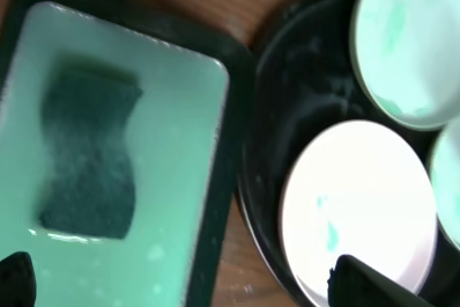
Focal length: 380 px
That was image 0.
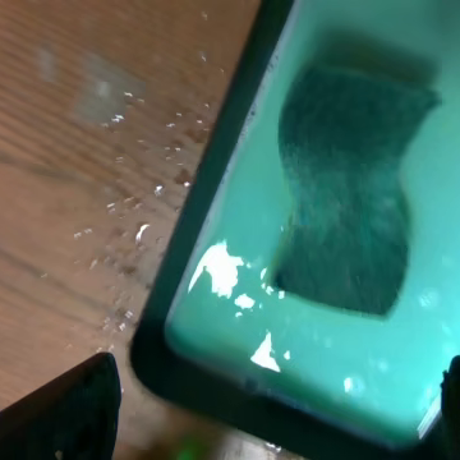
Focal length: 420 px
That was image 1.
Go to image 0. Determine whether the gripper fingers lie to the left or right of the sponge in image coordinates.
Right.
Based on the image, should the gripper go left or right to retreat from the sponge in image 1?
Left.
